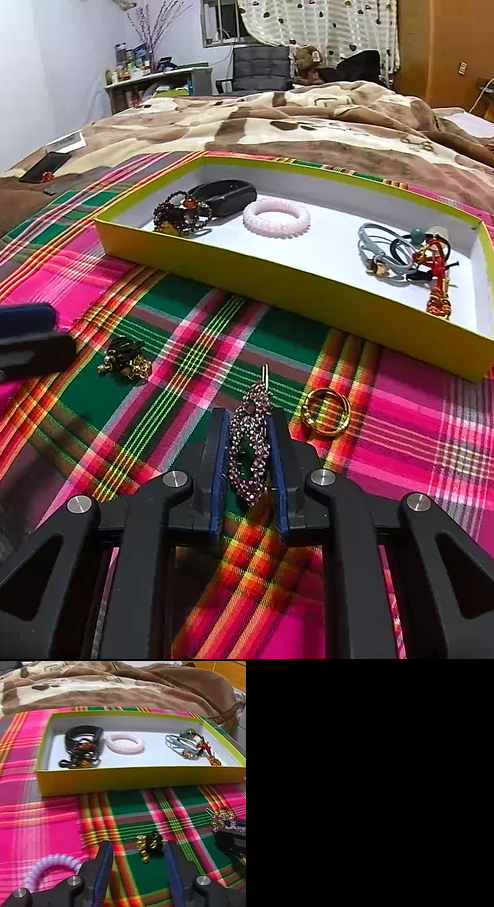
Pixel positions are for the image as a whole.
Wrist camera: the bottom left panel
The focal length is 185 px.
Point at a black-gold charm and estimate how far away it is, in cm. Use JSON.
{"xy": [151, 845], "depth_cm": 14.8}
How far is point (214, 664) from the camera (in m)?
1.076
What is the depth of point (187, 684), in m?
0.827
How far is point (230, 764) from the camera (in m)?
0.280
